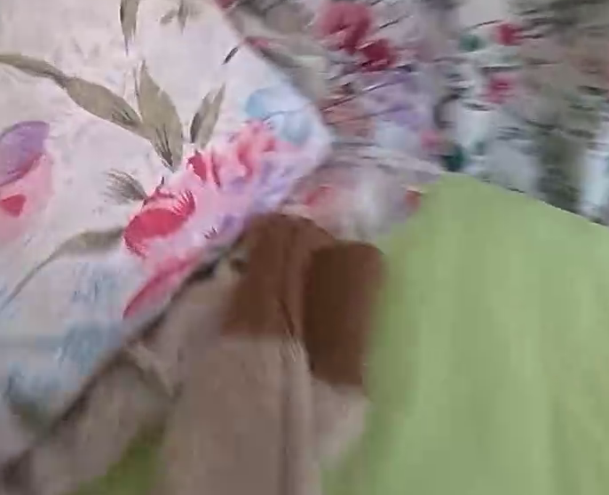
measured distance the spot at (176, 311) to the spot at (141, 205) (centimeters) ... 4.4
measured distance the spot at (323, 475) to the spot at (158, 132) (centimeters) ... 13.1
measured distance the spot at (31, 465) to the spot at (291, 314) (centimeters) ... 10.6
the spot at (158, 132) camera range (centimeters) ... 18.6
